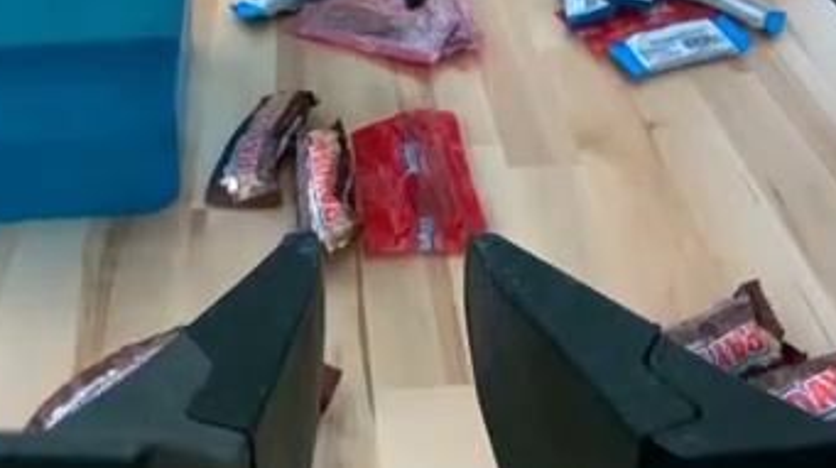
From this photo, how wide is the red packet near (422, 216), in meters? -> ~0.063 m
